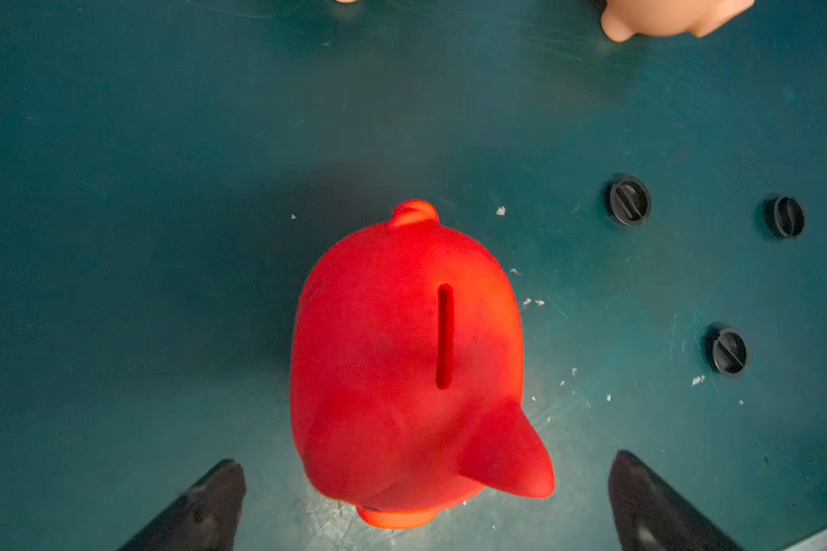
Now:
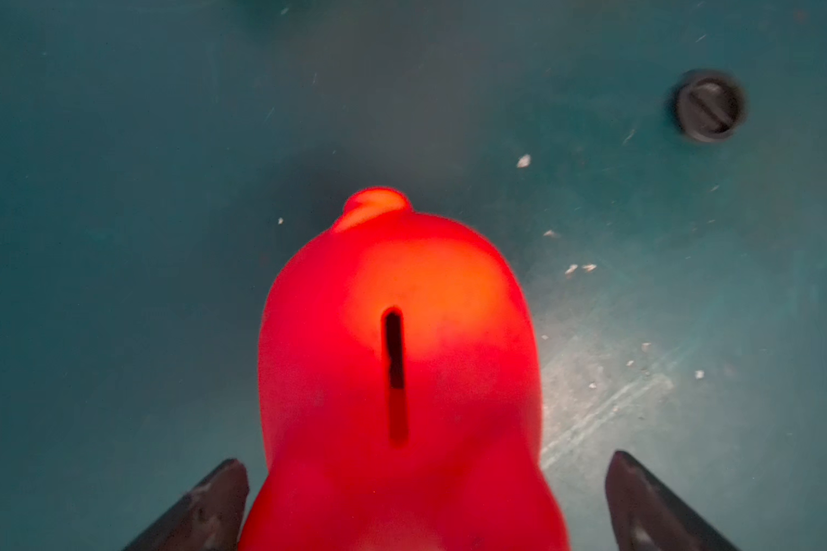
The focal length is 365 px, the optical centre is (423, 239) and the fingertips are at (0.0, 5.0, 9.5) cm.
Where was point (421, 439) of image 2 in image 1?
[458, 386]
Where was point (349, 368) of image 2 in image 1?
[414, 320]
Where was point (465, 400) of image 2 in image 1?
[489, 363]
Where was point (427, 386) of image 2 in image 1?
[466, 346]
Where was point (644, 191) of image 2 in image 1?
[582, 252]
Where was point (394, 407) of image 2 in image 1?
[440, 357]
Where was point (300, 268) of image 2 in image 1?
[365, 248]
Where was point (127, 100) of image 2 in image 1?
[161, 76]
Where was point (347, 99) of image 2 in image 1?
[369, 128]
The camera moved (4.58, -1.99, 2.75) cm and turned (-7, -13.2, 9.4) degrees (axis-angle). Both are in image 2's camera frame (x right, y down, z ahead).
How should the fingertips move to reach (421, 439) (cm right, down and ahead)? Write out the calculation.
In image 1: (458, 386)
Lens distortion: small
Corrected for the turn = (458, 386) rotated by (7, 13.2, -9.4) degrees = (564, 328)
Shift in x = 564 - 421 = 143 px
Pixels from centre = 564 - 423 = 141 px
Depth = (focal length * move right - pixels from centre * move ahead) / shift = (365 * 4.58 - 141 * 2.75) / 143 = (1671.7 - 387.75) / 143 = 1283.95 / 143 = 9.0 cm
Right of the camera ≈ -0.1 cm
Down from the camera ≈ 4.6 cm
Offset = (right, down, depth) - fingertips = (-0.1, 4.6, 9.0) - (0.0, 5.0, 9.5) = (-0.1, -0.4, -0.5) cm
Would closing now pinch that exact spot? yes
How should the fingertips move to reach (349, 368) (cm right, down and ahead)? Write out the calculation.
In image 1: (414, 320)
Lens distortion: small
Corrected for the turn = (414, 320) rotated by (7, 13.2, -9.4) degrees = (508, 269)
Shift in x = 508 - 349 = 159 px
Pixels from centre = 508 - 423 = 85 px
Depth = (focal length * move right - pixels from centre * move ahead) / shift = (365 * 4.58 - 85 * 2.75) / 159 = (1671.7 - 233.75) / 159 = 1437.95 / 159 = 9.0 cm
Right of the camera ≈ -1.8 cm
Down from the camera ≈ 3.0 cm
Offset = (right, down, depth) - fingertips = (-1.8, 3.0, 9.0) - (0.0, 5.0, 9.5) = (-1.8, -2.0, -0.5) cm
Would closing now pinch that exact spot? no
